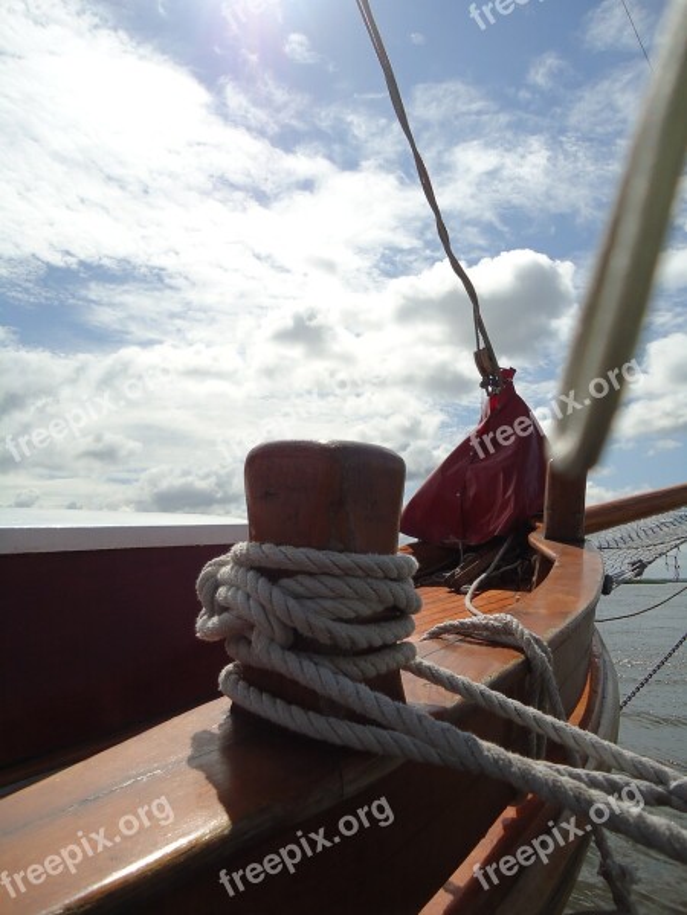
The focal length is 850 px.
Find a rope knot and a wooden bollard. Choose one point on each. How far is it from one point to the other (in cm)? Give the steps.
Rope knot: pixel (309, 604), depth ≈ 70.5 cm
Wooden bollard: pixel (324, 520), depth ≈ 72.0 cm
Offset in the image plane ≈ 7.0 cm
Depth offset = 72.0 - 70.5 = 1.5 cm
Total distance = √(offset in the image plane² + depth offset²) = √(7.0² + 1.5²) = 7.2 cm
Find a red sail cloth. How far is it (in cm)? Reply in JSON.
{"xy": [484, 478], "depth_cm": 267.8}
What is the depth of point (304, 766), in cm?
68.5
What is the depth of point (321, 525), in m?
0.721
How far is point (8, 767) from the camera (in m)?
1.297
